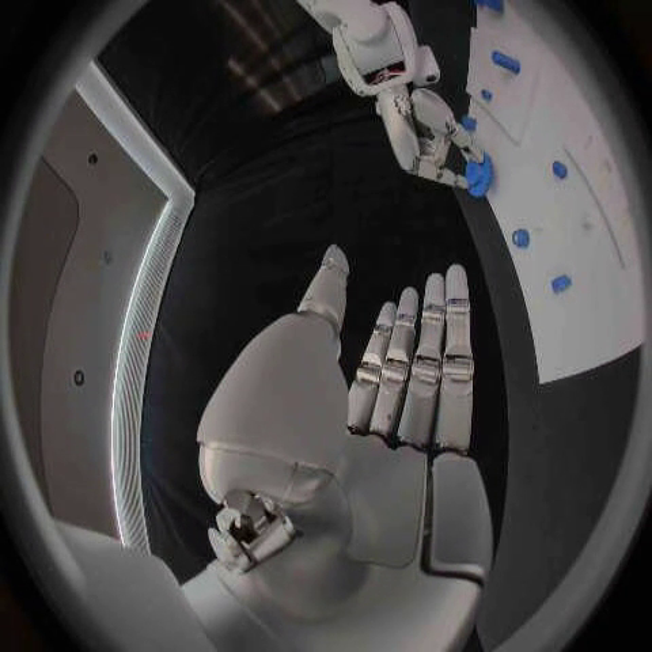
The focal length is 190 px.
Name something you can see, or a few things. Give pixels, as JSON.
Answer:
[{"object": "gear", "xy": [478, 175]}]

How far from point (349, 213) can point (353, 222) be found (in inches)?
1.90

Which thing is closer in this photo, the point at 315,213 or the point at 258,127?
the point at 315,213

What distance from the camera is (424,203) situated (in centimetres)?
68.5

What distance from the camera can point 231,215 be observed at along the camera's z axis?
3.455 ft

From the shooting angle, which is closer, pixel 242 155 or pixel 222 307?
pixel 222 307

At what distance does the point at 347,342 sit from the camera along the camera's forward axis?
0.608 meters

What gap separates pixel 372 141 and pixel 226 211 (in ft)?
3.423

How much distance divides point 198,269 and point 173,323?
0.324m

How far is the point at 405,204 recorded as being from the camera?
0.708 m

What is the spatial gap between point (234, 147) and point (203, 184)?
43.7 centimetres

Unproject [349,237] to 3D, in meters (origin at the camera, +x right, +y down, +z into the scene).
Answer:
(0.086, -0.296, 0.733)

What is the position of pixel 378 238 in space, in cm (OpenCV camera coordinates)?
(19.8, -28.1, 69.6)

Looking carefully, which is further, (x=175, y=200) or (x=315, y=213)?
(x=175, y=200)

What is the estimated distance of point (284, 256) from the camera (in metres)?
0.801

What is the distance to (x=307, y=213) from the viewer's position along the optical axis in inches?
33.12

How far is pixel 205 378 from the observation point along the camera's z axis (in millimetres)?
730

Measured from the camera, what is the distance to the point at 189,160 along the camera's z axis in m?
1.182
